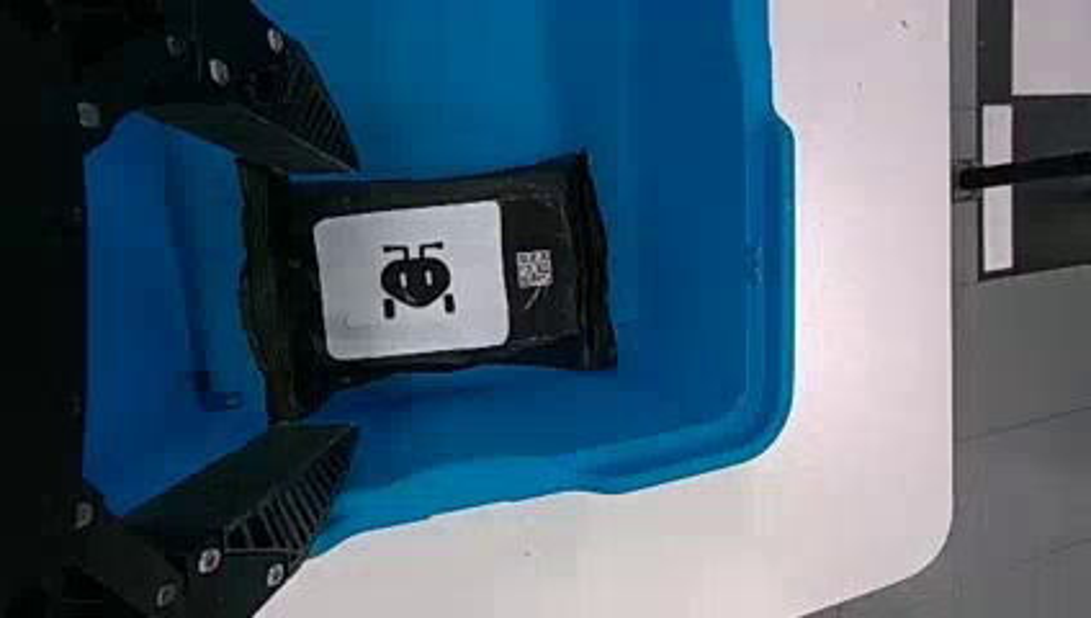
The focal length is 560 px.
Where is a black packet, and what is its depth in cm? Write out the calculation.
Position in the image: (433, 276)
Edge pixels: (239, 293), (606, 258)
Size in the image = √((606 - 239)² + (293 - 258)²) = 369 px
True size ≈ 13.5 cm
Distance from the camera = focal length · true size / size in the image = 560 · 13.5 / 369 = 20.5 cm
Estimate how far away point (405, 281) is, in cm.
20.1
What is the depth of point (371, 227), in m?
0.195
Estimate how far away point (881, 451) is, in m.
0.316
